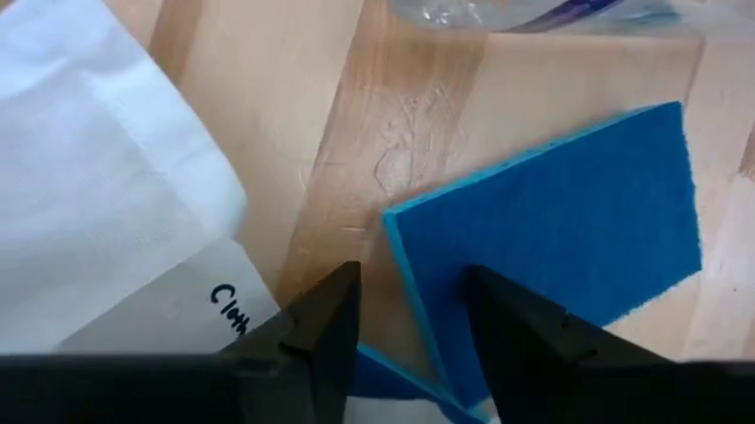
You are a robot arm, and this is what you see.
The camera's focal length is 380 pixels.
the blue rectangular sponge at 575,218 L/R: right
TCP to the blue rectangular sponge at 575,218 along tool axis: 1.0cm
